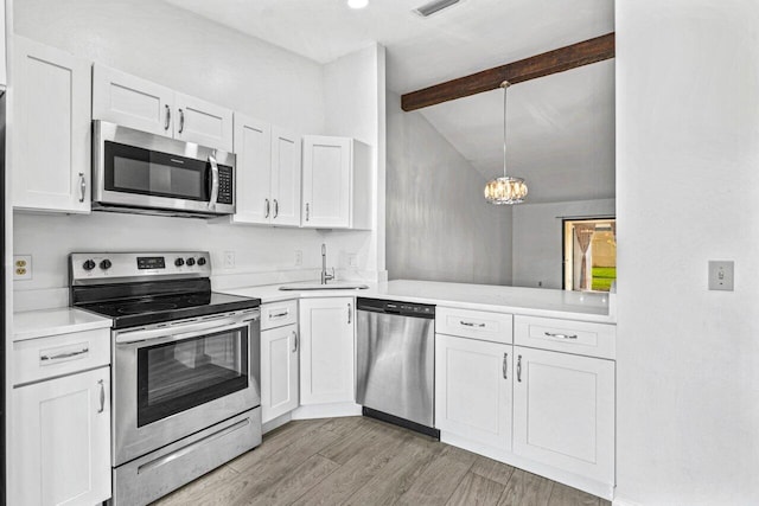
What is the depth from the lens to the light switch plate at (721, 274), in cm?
159.5
